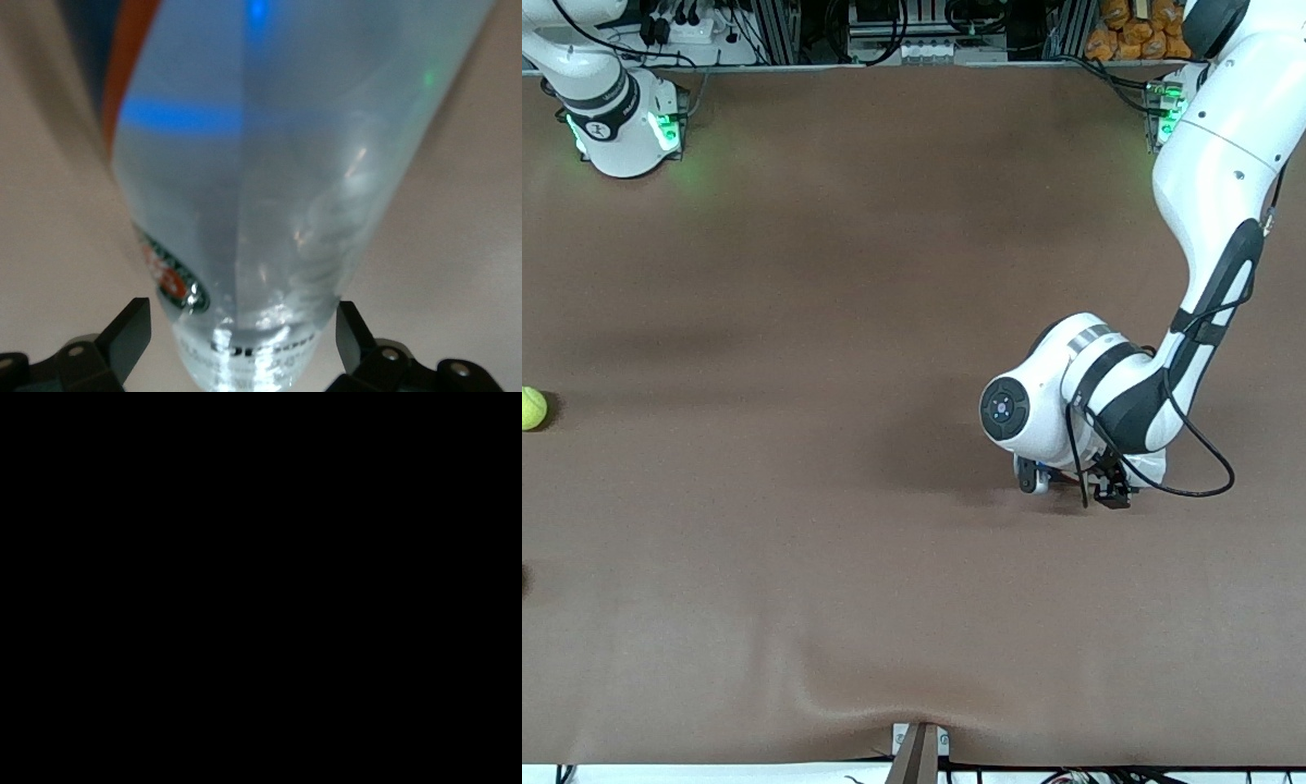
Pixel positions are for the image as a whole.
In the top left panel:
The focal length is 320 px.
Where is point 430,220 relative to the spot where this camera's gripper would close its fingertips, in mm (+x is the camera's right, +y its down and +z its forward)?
(102, -51, 8)

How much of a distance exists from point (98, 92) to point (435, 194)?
0.514 ft

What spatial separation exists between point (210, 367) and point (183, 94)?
9.6cm

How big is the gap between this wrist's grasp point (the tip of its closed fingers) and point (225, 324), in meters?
0.070

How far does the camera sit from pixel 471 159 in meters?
0.142

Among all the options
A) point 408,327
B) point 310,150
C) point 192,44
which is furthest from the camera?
point 408,327

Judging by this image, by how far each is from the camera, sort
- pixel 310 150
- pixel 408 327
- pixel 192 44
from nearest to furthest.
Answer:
pixel 192 44 → pixel 310 150 → pixel 408 327

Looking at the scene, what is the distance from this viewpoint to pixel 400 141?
129 millimetres

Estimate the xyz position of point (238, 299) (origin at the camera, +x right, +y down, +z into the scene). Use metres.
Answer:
(-0.008, 0.030, 0.096)

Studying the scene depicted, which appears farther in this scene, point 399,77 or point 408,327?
point 408,327

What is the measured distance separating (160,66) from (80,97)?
0.127ft

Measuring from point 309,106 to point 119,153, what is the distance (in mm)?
69

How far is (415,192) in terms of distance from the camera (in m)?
0.156

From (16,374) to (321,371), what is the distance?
33.6 cm

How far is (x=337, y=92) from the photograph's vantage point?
106mm

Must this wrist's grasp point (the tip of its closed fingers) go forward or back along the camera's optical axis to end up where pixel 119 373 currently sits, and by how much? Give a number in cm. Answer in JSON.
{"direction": "back", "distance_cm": 4.3}

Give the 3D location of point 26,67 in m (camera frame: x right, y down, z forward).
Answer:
(-0.080, -0.045, 0.106)

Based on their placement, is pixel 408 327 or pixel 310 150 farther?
pixel 408 327

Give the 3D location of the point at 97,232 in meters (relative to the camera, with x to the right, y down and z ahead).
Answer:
(-0.090, 0.018, 0.170)

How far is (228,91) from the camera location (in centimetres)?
10.3

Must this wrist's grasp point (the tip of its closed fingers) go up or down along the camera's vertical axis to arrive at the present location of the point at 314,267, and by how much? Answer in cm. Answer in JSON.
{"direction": "up", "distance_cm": 3.6}

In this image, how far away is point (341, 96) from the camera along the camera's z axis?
0.107 metres

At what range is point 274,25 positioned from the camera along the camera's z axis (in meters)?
0.091

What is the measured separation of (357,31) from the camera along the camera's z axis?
9.5 cm

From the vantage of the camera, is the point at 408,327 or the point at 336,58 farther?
the point at 408,327

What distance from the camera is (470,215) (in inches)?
6.69

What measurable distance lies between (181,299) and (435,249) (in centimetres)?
16.3
